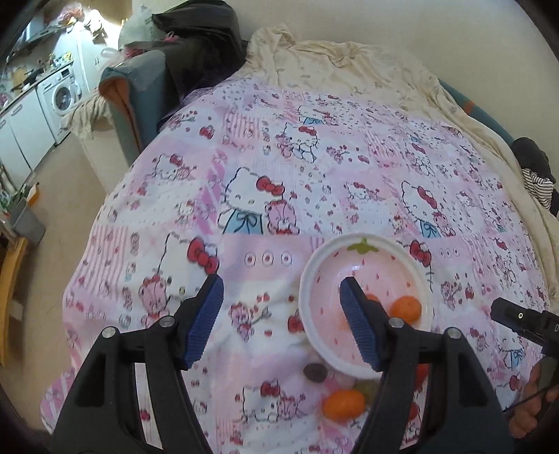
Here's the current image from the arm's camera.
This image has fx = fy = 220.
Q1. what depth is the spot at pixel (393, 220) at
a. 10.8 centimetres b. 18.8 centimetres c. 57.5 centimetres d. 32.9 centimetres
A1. d

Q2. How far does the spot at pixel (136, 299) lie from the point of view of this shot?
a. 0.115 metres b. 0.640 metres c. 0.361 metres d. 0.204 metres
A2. d

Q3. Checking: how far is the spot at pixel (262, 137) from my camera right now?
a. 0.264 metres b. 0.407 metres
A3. b

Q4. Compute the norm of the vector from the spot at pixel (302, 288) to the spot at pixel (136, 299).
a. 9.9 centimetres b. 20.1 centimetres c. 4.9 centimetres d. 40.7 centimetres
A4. b

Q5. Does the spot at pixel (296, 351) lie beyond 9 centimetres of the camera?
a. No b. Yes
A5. b

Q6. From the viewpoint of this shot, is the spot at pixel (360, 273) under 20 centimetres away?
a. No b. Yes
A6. a

